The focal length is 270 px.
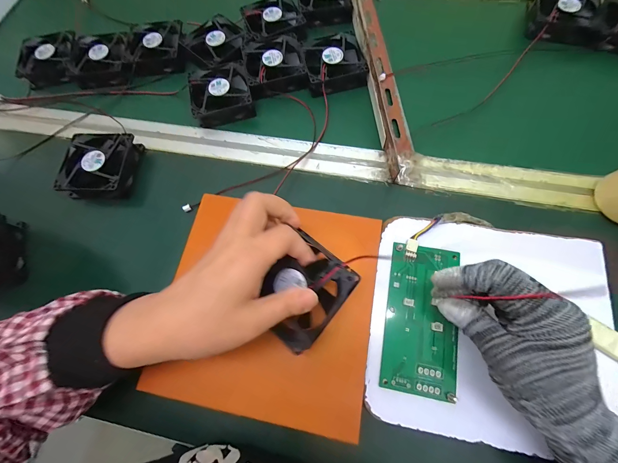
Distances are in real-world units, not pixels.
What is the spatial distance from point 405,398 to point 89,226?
45.4 centimetres

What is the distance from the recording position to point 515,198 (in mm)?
307

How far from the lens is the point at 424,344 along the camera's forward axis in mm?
247

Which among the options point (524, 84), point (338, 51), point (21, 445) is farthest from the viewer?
point (524, 84)

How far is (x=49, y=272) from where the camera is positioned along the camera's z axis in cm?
34.8

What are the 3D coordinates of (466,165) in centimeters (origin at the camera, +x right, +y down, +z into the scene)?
(18.8, -7.9, 32.4)

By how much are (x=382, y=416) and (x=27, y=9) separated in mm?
847

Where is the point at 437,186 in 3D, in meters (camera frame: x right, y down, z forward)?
(0.151, -0.053, 0.318)

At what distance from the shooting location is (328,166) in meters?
0.337

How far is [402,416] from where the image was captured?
233 mm

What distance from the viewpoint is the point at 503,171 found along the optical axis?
1.040 ft

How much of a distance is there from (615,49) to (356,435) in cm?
58.1

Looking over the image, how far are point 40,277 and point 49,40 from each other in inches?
13.99

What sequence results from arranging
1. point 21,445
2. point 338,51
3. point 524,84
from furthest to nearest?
point 524,84 > point 338,51 > point 21,445

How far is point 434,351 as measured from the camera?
9.63 inches

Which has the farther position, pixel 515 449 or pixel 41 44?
pixel 41 44

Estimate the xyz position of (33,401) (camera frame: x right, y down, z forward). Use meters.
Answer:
(-0.193, 0.119, 0.190)

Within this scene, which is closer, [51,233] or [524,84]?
[51,233]

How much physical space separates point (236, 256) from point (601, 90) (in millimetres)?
566

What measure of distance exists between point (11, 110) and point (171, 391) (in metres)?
0.487

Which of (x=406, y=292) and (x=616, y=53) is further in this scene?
(x=616, y=53)

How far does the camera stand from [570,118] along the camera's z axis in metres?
0.426

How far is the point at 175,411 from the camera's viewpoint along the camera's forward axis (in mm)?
269
